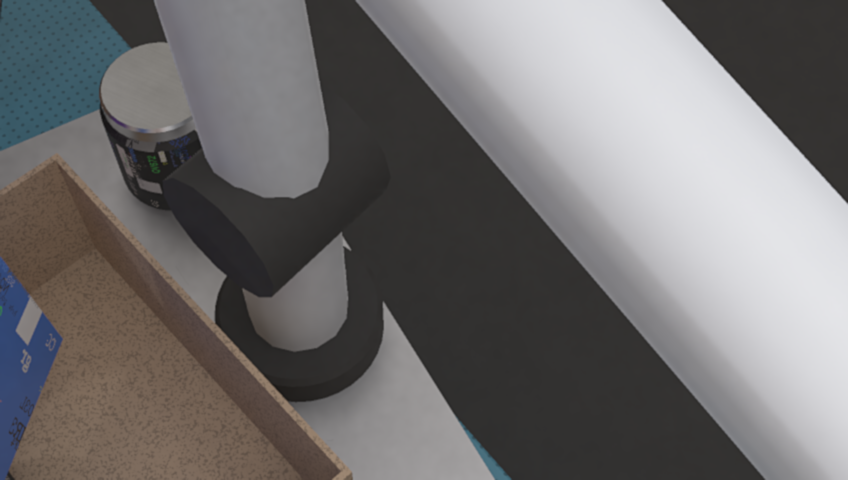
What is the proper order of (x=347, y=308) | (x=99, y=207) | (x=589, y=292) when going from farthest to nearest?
(x=589, y=292), (x=347, y=308), (x=99, y=207)

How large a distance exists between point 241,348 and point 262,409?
69 mm

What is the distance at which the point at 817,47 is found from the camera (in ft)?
5.87

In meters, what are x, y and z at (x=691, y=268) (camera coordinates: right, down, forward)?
(0.072, 0.008, 0.319)

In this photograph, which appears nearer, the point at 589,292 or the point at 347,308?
the point at 347,308

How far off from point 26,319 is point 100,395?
0.12 metres

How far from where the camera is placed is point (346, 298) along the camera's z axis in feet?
2.69

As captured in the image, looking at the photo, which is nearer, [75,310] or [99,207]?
[99,207]

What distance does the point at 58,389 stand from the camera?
0.83m

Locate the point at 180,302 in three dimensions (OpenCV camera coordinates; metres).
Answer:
(-0.154, 0.040, 0.749)

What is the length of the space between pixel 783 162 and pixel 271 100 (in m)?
0.32

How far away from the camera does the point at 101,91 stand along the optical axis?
83.5 centimetres

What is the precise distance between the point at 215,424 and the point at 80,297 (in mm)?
146

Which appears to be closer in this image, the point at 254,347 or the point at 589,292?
the point at 254,347

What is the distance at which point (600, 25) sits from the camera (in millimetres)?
327

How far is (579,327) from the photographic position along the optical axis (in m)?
1.55

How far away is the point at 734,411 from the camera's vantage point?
32.7 centimetres

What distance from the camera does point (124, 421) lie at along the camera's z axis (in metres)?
0.82

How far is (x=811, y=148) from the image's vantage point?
1696 millimetres

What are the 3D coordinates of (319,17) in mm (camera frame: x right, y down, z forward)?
(-160, -340, 1808)

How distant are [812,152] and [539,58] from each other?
4.802 ft

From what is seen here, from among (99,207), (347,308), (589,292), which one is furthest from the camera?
(589,292)

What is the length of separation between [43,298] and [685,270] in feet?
2.13
